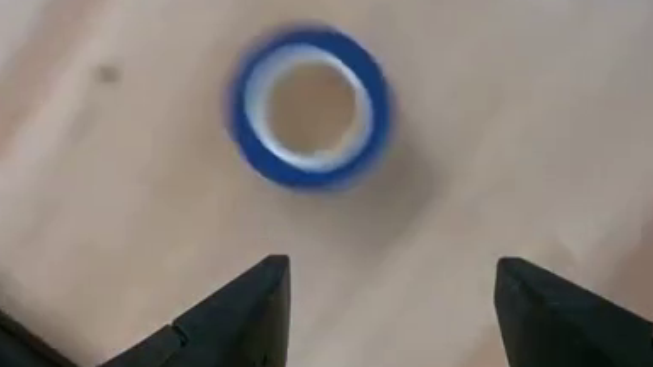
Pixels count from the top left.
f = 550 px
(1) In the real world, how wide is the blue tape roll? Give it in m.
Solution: approximately 0.060 m
